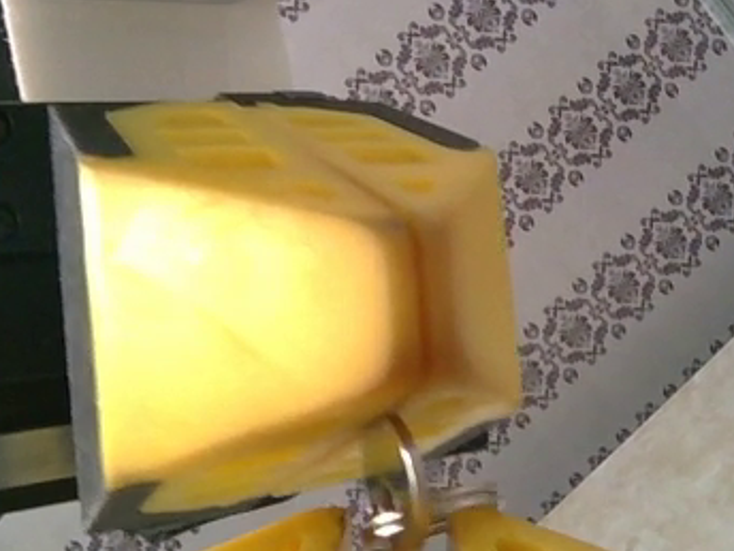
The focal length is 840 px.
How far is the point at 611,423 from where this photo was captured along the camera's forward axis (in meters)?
0.768

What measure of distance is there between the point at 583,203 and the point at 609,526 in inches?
10.94

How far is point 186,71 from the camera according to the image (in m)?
0.151

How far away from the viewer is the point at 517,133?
2.396 ft

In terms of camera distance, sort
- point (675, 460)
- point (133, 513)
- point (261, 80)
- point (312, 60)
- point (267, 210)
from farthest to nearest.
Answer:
point (312, 60) > point (675, 460) > point (261, 80) > point (133, 513) > point (267, 210)

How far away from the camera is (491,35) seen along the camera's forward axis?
71.7 cm

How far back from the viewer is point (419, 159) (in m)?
0.100

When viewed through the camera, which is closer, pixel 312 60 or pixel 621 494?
pixel 621 494

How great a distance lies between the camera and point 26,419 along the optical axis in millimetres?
144

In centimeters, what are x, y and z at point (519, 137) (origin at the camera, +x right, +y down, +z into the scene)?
(13.5, -12.2, 73.1)

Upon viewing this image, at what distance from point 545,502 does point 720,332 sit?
0.226 meters

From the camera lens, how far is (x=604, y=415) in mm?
767

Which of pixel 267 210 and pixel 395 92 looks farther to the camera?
pixel 395 92

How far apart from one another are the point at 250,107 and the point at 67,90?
0.131 ft

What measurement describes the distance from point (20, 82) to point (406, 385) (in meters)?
0.100

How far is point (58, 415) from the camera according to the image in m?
0.146

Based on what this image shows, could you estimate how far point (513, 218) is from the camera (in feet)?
2.425

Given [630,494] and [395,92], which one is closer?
[630,494]

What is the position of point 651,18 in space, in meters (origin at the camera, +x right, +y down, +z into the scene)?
(0.255, -0.230, 0.729)

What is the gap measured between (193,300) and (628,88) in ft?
2.359

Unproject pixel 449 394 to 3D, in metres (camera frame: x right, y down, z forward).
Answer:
(0.008, 0.011, 0.082)

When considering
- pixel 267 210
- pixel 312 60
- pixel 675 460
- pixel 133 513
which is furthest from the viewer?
pixel 312 60

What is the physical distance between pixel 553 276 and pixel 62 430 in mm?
640
